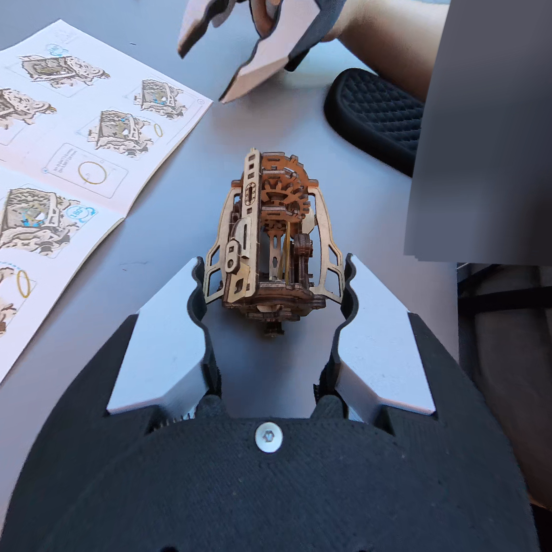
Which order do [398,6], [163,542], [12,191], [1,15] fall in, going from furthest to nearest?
[398,6] → [1,15] → [12,191] → [163,542]

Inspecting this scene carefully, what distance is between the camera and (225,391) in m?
0.147

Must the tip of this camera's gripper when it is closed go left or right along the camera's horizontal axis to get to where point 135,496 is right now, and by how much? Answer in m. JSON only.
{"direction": "left", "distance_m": 0.025}

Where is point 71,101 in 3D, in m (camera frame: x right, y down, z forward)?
(-0.158, -0.135, 0.179)

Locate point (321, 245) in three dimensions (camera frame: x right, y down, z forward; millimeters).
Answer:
(25, -17, 124)

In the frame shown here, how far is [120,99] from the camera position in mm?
194

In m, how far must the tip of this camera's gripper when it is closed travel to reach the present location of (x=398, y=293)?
0.133

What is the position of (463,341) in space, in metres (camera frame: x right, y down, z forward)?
(0.180, 0.063, 0.222)

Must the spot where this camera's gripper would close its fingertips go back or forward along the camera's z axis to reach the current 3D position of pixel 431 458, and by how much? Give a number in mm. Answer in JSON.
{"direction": "back", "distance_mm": 103}

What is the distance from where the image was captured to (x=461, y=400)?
60mm

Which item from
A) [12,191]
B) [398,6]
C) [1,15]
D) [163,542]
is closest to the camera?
[163,542]

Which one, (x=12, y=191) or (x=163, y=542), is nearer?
(x=163, y=542)

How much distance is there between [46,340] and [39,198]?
3.56 inches

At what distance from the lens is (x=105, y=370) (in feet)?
0.225

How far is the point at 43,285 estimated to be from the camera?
0.133 meters

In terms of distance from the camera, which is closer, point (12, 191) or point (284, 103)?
point (12, 191)

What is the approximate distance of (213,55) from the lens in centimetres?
25.0

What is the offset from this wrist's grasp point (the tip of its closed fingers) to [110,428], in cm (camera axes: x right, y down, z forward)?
(-3.9, 5.1, -9.7)

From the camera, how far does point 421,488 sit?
43 mm

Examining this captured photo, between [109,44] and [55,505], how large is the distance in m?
0.328

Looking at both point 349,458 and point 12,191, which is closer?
point 349,458

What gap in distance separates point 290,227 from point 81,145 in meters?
0.168

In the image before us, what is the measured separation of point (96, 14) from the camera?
221mm

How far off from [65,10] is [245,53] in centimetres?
16.7

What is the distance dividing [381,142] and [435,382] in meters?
0.275

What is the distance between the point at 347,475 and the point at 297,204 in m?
0.113

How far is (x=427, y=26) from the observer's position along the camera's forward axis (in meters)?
0.268
